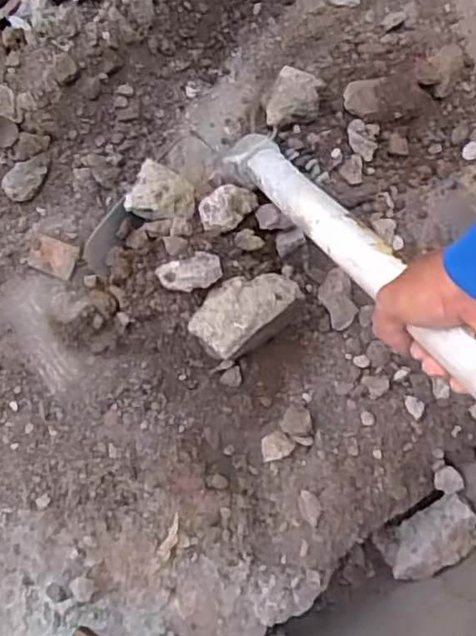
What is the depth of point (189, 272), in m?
0.69
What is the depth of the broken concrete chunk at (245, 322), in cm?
69.7
